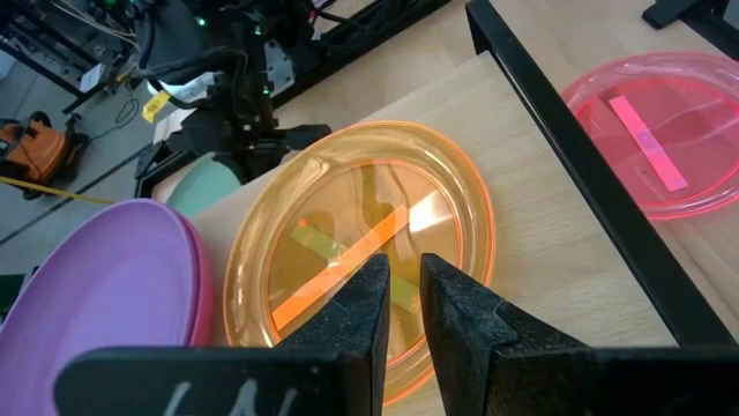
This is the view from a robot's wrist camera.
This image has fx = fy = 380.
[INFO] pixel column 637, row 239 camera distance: 5 inches
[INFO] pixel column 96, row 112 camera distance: 148 inches
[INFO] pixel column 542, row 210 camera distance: 7 inches
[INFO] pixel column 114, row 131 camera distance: 130 inches
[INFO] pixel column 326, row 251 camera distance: 9 inches
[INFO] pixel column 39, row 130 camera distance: 132 inches
